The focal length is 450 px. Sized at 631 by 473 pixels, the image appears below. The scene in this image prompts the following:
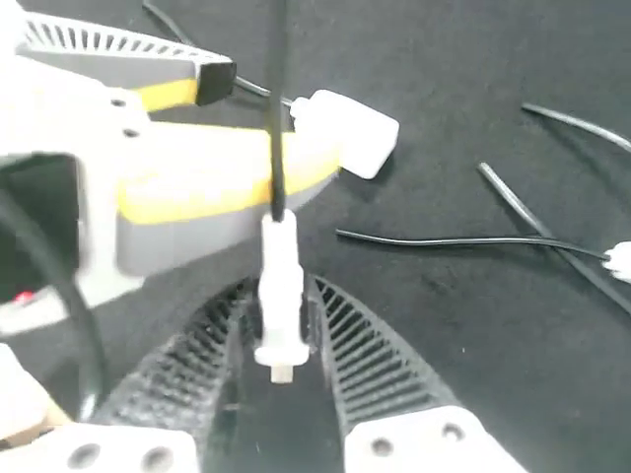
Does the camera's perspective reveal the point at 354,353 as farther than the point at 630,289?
No

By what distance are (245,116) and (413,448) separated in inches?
8.62

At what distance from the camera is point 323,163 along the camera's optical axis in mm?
115

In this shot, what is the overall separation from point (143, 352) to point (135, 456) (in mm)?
165

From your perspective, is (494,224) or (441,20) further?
(441,20)

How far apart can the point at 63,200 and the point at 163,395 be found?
0.139ft

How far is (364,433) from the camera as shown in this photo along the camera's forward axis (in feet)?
0.25

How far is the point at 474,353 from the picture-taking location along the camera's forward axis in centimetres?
21.6

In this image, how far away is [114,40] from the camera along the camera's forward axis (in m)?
0.13

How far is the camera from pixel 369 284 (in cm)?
22.8

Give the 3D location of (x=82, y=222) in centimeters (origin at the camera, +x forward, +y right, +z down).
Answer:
(8.8, -4.4, -0.1)

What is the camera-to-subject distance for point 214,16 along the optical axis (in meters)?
0.28

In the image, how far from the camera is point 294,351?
0.12 meters

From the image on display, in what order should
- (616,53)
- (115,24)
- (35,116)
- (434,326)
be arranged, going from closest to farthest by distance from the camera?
(35,116) → (434,326) → (616,53) → (115,24)

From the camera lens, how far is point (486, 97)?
25.6 cm

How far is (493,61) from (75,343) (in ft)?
0.90

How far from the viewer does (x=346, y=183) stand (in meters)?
0.24

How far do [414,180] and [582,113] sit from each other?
103 millimetres

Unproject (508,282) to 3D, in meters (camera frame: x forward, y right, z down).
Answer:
(0.225, 0.099, 0.026)

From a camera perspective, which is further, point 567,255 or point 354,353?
point 567,255

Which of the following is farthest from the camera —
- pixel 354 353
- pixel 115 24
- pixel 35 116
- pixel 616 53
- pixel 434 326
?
pixel 115 24

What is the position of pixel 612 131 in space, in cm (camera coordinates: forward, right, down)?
(24.7, 16.6, -5.4)

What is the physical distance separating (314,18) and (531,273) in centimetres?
19.5
